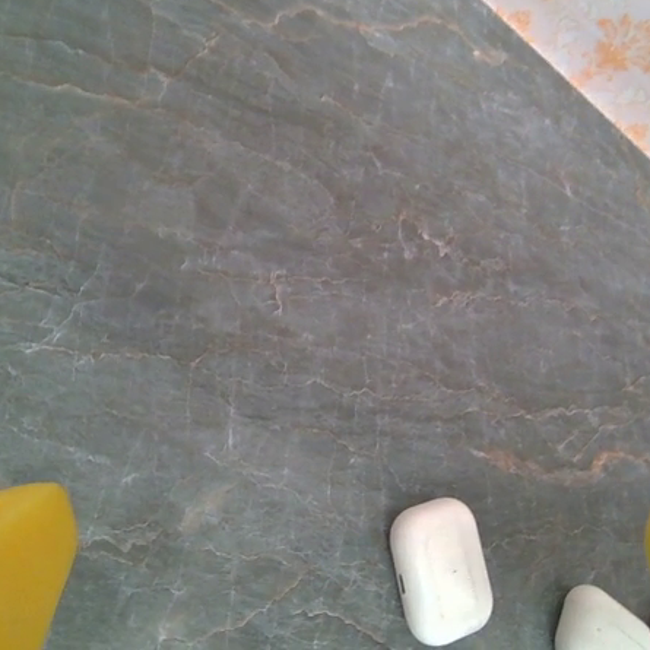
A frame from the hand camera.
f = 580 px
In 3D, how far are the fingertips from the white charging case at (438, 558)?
186 mm
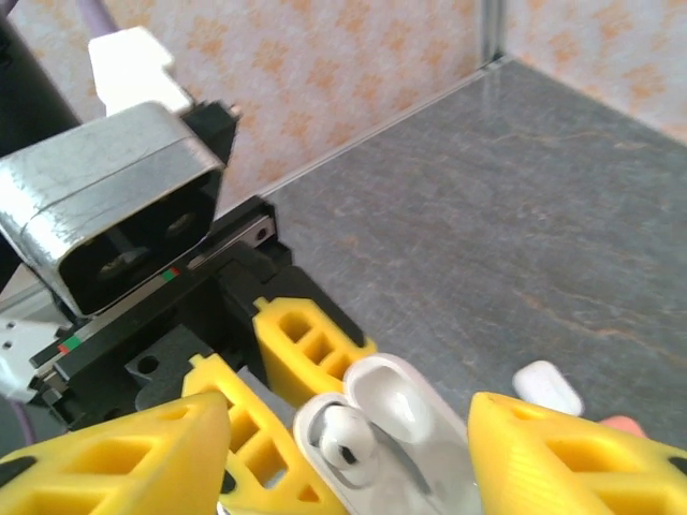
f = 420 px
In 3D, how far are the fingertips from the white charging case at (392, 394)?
36 mm
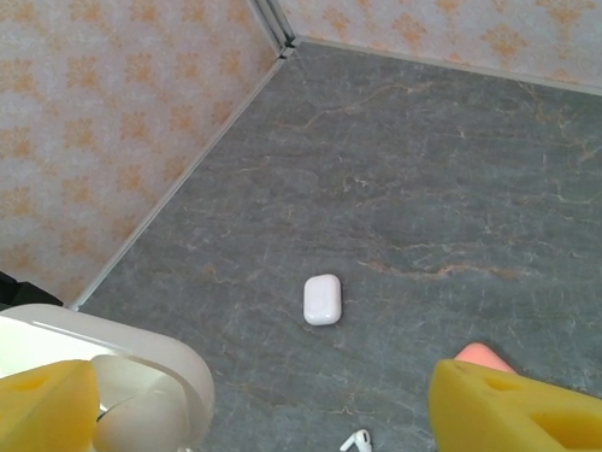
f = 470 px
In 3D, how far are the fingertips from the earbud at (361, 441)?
417 mm
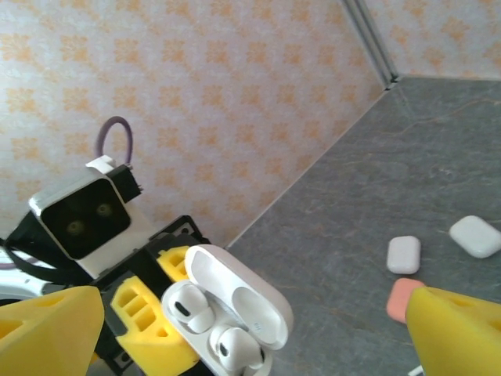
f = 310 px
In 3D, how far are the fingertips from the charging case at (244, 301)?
38 mm
